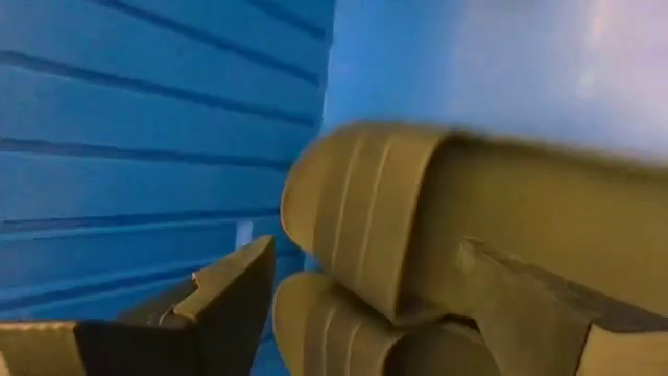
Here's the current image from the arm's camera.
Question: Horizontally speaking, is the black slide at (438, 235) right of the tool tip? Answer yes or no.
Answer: Yes

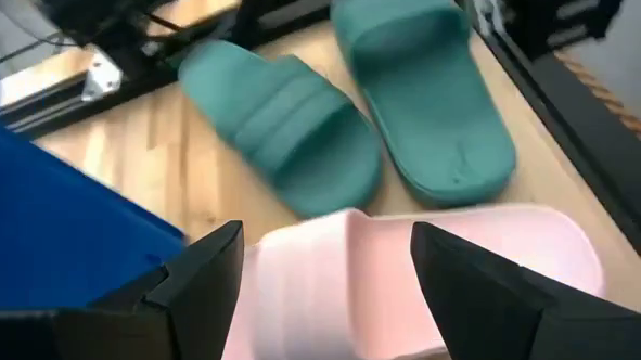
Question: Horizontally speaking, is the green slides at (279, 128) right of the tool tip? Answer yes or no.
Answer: No

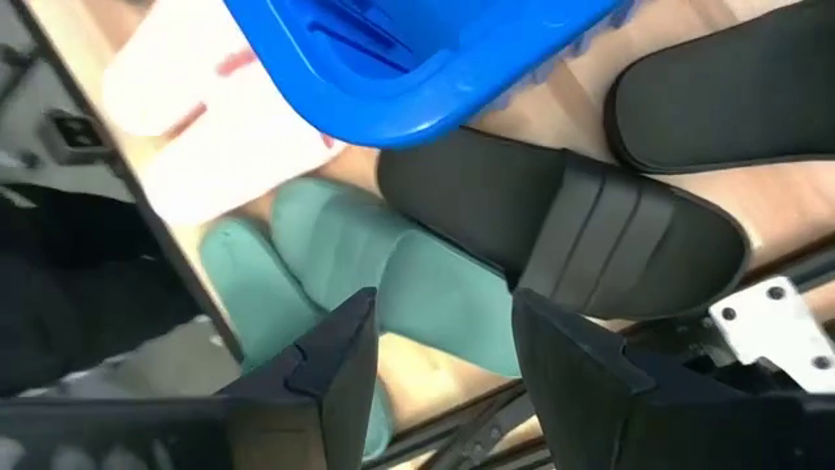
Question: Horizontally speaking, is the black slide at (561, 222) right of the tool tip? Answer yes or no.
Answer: Yes

